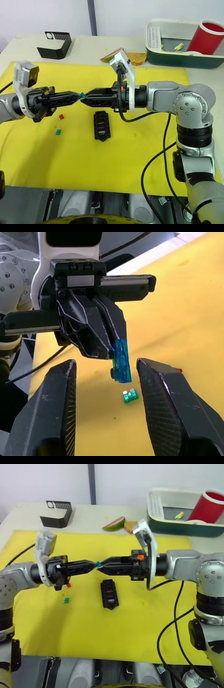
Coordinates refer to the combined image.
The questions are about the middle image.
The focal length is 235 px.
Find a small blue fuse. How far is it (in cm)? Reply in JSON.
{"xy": [120, 360], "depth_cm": 9.4}
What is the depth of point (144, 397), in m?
0.097
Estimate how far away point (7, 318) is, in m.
0.156
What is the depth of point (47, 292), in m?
0.164
